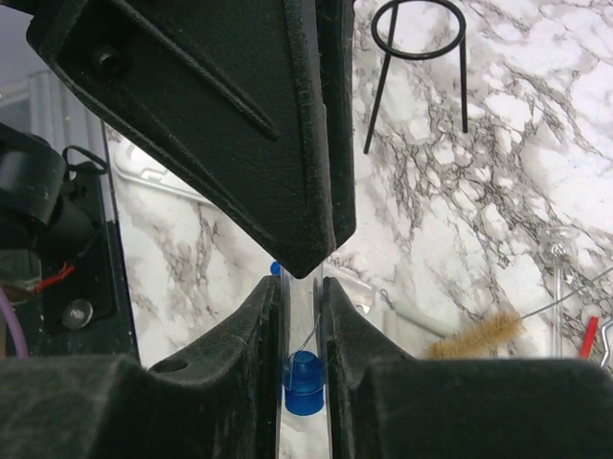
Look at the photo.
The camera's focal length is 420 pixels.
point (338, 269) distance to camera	0.404 m
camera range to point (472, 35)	0.516 m
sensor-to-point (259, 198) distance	0.106 m
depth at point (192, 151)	0.106 m
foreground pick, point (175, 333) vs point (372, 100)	Point (175, 333)
